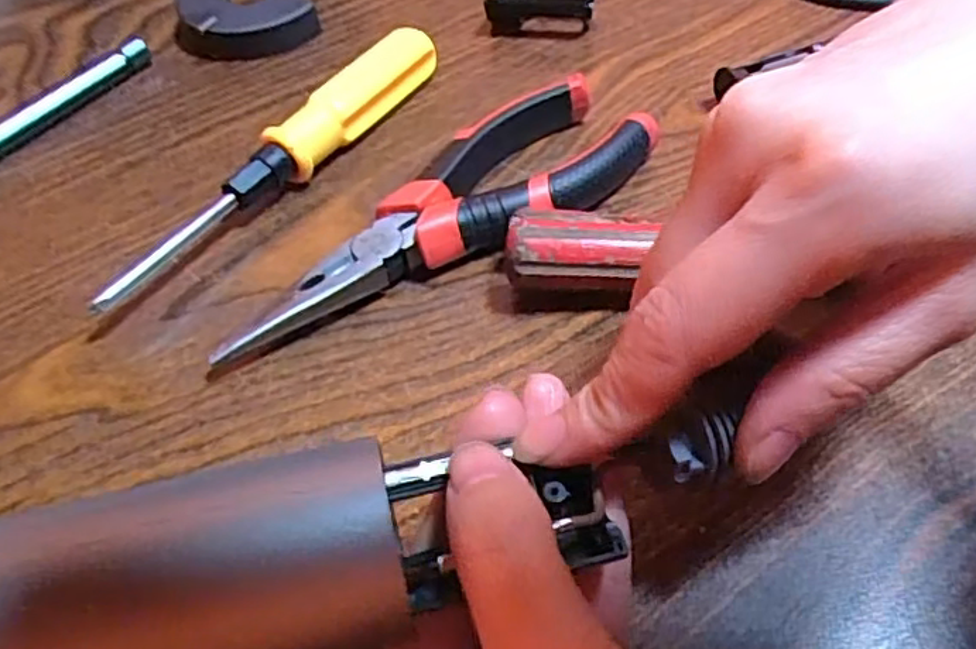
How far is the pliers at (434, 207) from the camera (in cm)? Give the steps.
Edge pixels: (218, 351), (646, 159)
Actual span parallel to the image plane ≈ 15.1 cm
Span in the image = sqrt((646 - 218)^2 + (351 - 159)^2) = 469 px
Focal length ≈ 790 px
Depth = focal length * actual span / span in the image = 790 * 15.1 / 469 = 25.4 cm
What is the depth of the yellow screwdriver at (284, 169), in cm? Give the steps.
Edge pixels: (93, 313), (431, 38)
Actual span parallel to the image plane ≈ 15.0 cm
Span in the image = sqrt((431 - 93)^2 + (313 - 38)^2) = 436 px
Depth = focal length * actual span / span in the image = 790 * 15.0 / 436 = 27.2 cm
